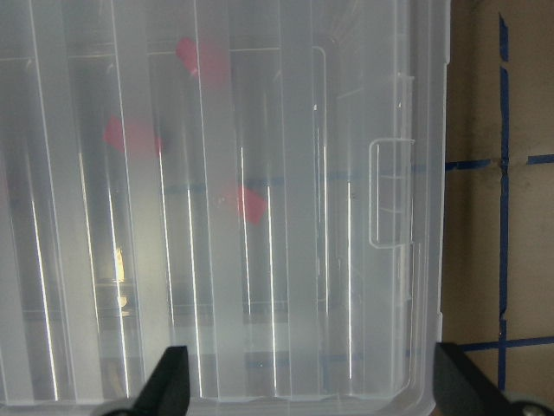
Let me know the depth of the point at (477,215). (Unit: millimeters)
498
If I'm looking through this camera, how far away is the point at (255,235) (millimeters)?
371
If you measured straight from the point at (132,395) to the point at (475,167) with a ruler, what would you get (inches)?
18.1
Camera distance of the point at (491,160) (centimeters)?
48.9
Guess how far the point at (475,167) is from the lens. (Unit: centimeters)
49.0
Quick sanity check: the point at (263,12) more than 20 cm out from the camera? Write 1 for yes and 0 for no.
1
